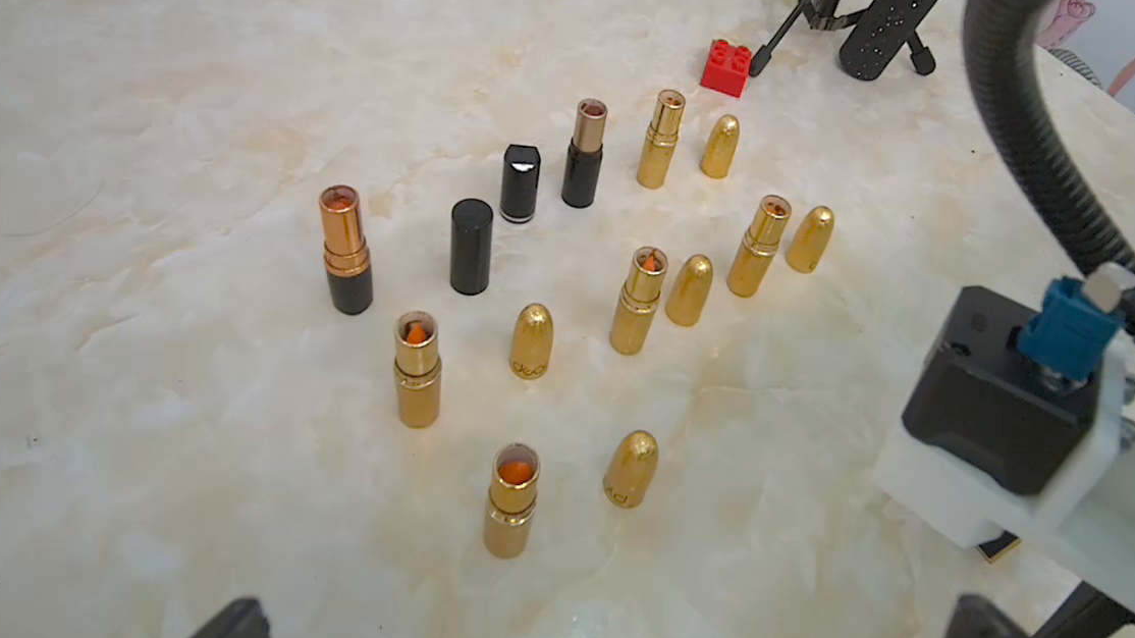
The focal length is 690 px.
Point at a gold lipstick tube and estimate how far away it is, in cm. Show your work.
Pixel: (773, 212)
Edge pixels: (736, 293), (782, 198)
Apparent size = √((782 - 736)² + (293 - 198)²) = 106 px
Actual size ≈ 5.6 cm
Distance = focal length · actual size / apparent size = 690 · 5.6 / 106 = 36.5 cm
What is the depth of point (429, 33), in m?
0.501
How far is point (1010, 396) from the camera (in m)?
0.139
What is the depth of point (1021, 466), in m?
0.143
